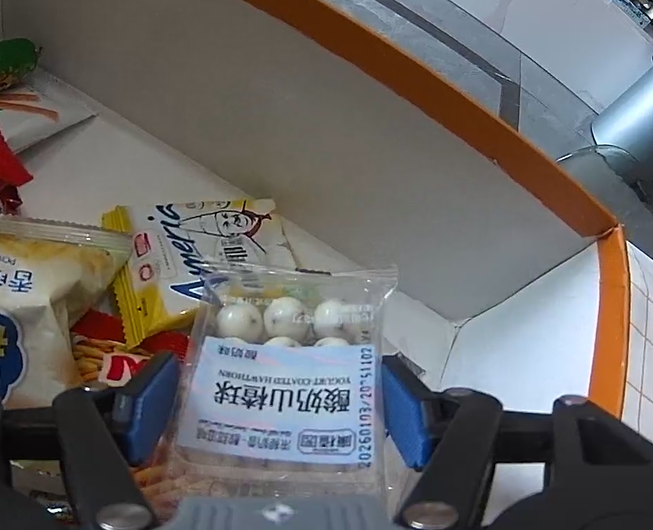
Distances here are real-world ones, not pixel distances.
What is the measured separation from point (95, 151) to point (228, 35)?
9.0 centimetres

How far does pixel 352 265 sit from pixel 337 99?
91mm

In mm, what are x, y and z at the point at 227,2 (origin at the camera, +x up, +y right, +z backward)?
(92, -33, -164)

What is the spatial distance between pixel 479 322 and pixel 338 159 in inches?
4.17

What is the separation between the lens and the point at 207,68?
0.624ft

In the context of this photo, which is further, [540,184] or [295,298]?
[540,184]

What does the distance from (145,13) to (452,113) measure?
12.2 cm

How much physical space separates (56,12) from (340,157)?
0.14 metres

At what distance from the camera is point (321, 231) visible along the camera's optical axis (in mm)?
243

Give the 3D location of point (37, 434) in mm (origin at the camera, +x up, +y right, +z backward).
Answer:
(-31, -51, -79)

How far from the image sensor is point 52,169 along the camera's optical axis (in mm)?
207

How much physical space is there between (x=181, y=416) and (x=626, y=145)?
4.830 feet

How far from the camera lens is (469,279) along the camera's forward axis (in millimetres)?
230

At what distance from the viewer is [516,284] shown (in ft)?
0.73

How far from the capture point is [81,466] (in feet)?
0.22

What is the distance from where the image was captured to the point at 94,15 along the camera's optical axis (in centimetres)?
18.5

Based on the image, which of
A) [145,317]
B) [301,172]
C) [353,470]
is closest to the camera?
[353,470]

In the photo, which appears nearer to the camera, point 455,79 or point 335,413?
point 335,413

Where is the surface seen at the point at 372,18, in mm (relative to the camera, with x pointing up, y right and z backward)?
(559, 112, -1098)

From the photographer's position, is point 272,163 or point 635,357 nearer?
point 272,163

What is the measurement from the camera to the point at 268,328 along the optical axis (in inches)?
5.77

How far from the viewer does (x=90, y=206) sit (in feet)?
0.69

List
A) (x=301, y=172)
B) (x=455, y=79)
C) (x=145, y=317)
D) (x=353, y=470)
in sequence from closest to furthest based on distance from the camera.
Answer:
1. (x=353, y=470)
2. (x=145, y=317)
3. (x=301, y=172)
4. (x=455, y=79)
